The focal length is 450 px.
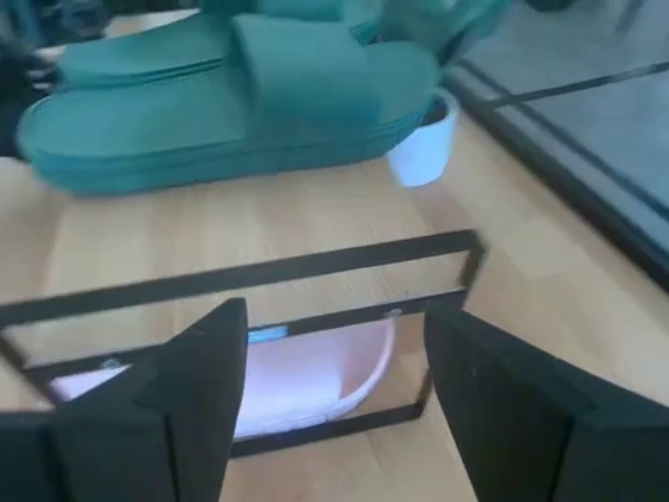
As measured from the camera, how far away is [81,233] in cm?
24.0

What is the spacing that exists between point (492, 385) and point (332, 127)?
0.680 feet

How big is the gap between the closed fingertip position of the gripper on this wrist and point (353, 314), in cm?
10.2

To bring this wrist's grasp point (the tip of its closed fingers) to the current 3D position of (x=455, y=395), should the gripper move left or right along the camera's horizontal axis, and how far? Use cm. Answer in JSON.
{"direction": "right", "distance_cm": 2.2}

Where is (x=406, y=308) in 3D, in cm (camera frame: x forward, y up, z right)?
(21.7, -2.7, 3.3)

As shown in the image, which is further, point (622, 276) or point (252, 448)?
point (622, 276)

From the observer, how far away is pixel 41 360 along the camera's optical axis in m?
0.180

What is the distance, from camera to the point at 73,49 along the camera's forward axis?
1.015 ft

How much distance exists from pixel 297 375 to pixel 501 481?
9.43 inches

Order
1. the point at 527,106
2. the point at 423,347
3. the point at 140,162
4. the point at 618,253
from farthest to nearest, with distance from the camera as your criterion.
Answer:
the point at 527,106
the point at 618,253
the point at 423,347
the point at 140,162

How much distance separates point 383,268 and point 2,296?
0.366m

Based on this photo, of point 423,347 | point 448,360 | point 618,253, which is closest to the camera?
point 448,360

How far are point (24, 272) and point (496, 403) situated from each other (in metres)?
0.459

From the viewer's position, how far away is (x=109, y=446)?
0.145 feet

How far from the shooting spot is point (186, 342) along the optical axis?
81 mm

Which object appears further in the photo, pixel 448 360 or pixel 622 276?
pixel 622 276

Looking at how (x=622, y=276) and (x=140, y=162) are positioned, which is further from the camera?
(x=622, y=276)

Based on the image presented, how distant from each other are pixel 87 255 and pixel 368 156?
0.568 ft

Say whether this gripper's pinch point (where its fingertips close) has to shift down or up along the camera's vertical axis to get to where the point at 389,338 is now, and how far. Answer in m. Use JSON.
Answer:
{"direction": "down", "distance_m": 0.049}

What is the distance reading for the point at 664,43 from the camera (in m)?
2.695

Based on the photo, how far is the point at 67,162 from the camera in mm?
234

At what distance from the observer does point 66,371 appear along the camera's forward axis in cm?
18.6

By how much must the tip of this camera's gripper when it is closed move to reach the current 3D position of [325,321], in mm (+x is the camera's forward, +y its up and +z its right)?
(100, -14, -6)

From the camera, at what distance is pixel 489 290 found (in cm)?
40.0

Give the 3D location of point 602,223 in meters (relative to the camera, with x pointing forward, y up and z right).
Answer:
(0.442, 0.026, 0.251)

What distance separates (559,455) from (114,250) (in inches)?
8.92

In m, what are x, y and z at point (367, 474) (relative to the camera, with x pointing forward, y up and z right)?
(0.294, -0.145, 0.021)
